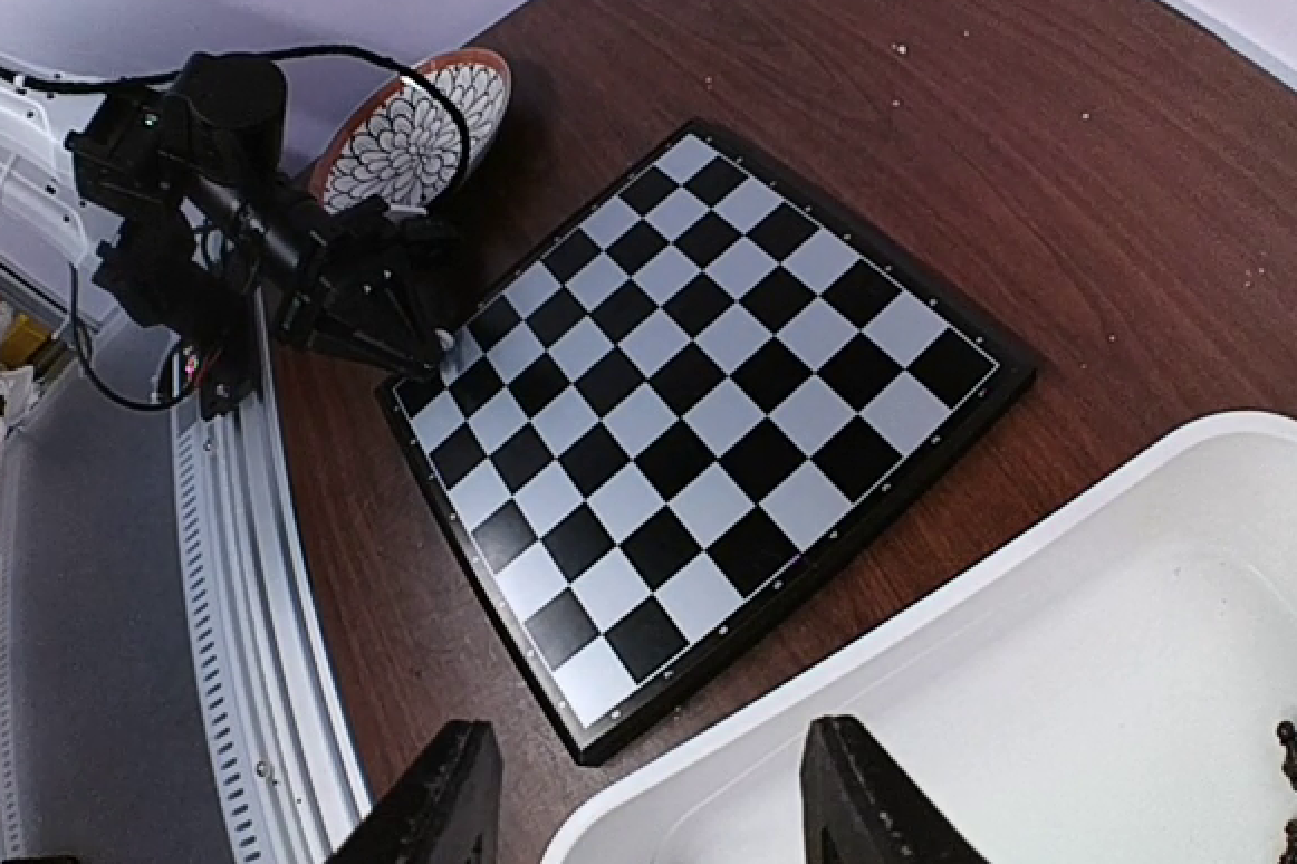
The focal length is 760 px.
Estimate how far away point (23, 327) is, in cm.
76.0
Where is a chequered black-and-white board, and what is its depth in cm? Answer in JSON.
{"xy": [713, 387], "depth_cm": 38.2}
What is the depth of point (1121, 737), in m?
0.239
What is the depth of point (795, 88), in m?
0.490
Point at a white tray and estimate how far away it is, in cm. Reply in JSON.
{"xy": [1086, 695], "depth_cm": 25.4}
